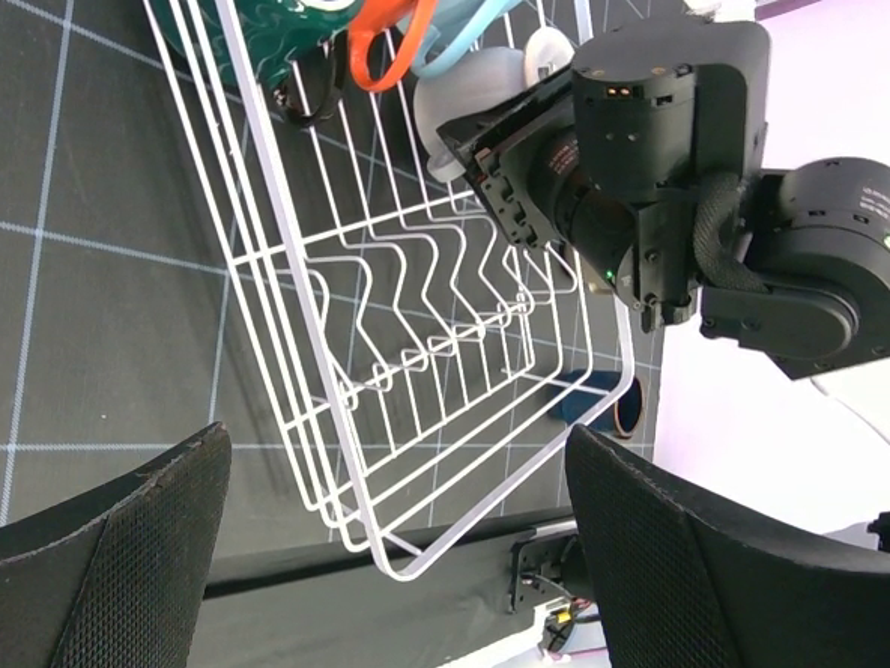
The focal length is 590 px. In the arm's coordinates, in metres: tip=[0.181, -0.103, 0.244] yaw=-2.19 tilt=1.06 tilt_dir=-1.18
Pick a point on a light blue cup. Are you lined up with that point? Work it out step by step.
Light blue cup: pixel (460, 21)
Where the gripper would land if lowered straight down: (96, 383)
Gap right in the image ≈ 0.210 m
Gap up in the image ≈ 0.239 m
Image right, in the arm's axes = (cos(yaw), sin(yaw)) = (cos(-2.19), sin(-2.19)) = (-0.580, -0.814)
Image up, in the arm's axes = (-sin(yaw), cos(yaw)) = (0.814, -0.580)
Move = gap right · image right + gap up · image up = 0.210 · (-0.580, -0.814) + 0.239 · (0.814, -0.580) = (0.073, -0.310) m
Target = tip + move = (0.181, -0.103) + (0.073, -0.310) = (0.254, -0.413) m
Distance to move = √(0.073² + (-0.310)²) = 0.318 m
Lined up (within 0.02 m)? 0.318 ≥ 0.02, so no
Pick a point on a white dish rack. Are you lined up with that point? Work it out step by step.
White dish rack: pixel (480, 342)
Where the gripper would land if lowered straight down: (96, 383)
Gap right in the image ≈ 0.323 m
Gap up in the image ≈ 0.020 m
Image right, in the arm's axes = (cos(yaw), sin(yaw)) = (cos(-2.19), sin(-2.19)) = (-0.580, -0.814)
Image up, in the arm's axes = (-sin(yaw), cos(yaw)) = (0.814, -0.580)
Move = gap right · image right + gap up · image up = 0.323 · (-0.580, -0.814) + 0.020 · (0.814, -0.580) = (-0.171, -0.275) m
Target = tip + move = (0.181, -0.103) + (-0.171, -0.275) = (0.010, -0.378) m
Distance to move = √((-0.171)² + (-0.275)²) = 0.324 m
Lined up (within 0.02 m)? 0.324 ≥ 0.02, so no
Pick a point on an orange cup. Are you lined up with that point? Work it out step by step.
Orange cup: pixel (360, 38)
Where the gripper would land if lowered straight down: (96, 383)
Gap right in the image ≈ 0.135 m
Gap up in the image ≈ 0.208 m
Image right, in the arm's axes = (cos(yaw), sin(yaw)) = (cos(-2.19), sin(-2.19)) = (-0.580, -0.814)
Image up, in the arm's axes = (-sin(yaw), cos(yaw)) = (0.814, -0.580)
Move = gap right · image right + gap up · image up = 0.135 · (-0.580, -0.814) + 0.208 · (0.814, -0.580) = (0.091, -0.231) m
Target = tip + move = (0.181, -0.103) + (0.091, -0.231) = (0.272, -0.334) m
Distance to move = √(0.091² + (-0.231)²) = 0.248 m
Lined up (within 0.02 m)? 0.248 ≥ 0.02, so no
